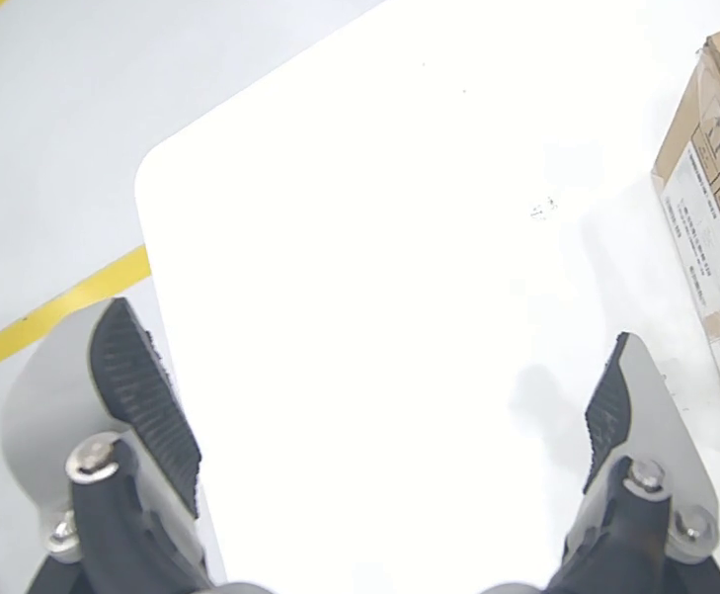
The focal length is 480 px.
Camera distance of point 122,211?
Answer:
roughly 1.445 m
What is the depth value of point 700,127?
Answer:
roughly 0.256 m
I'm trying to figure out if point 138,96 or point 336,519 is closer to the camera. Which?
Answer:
point 336,519
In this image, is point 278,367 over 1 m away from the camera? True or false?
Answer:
false
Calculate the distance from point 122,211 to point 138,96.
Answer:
roughly 0.373 m
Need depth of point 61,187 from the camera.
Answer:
roughly 1.560 m
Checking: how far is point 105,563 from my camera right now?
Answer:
roughly 0.070 m
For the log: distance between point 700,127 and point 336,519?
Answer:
roughly 0.408 m
